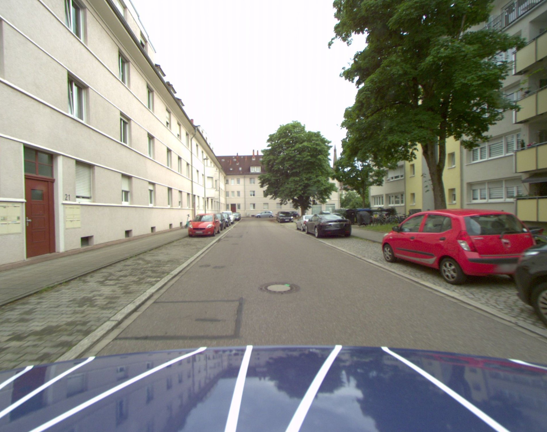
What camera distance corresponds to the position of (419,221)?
22.8ft

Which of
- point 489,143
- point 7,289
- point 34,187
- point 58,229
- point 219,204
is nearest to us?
point 7,289

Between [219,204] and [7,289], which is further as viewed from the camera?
[219,204]

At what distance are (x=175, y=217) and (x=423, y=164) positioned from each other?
2217 cm

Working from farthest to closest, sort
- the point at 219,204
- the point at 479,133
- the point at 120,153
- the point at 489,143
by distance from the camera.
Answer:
the point at 219,204, the point at 489,143, the point at 479,133, the point at 120,153

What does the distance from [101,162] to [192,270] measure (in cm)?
668

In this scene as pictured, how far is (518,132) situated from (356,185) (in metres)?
13.4

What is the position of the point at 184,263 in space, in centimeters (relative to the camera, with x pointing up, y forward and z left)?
(-158, 862, 304)

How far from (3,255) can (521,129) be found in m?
23.9

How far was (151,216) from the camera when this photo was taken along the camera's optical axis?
1560 cm

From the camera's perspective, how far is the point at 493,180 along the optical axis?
1828 cm

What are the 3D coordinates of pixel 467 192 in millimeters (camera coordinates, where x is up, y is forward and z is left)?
(1695, 20171, -13694)

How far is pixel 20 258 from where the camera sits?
21.2ft

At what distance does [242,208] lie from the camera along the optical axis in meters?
62.6

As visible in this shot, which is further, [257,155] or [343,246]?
[257,155]

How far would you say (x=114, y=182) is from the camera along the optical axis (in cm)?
1135

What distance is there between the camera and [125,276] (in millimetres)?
6617

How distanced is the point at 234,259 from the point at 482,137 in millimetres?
15302

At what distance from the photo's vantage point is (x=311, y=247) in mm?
12439

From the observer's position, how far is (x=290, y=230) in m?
23.0

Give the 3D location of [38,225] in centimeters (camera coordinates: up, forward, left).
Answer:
(-29, 731, 708)

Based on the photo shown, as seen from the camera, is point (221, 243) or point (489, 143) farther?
point (489, 143)

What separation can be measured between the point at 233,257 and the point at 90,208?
5.86 metres
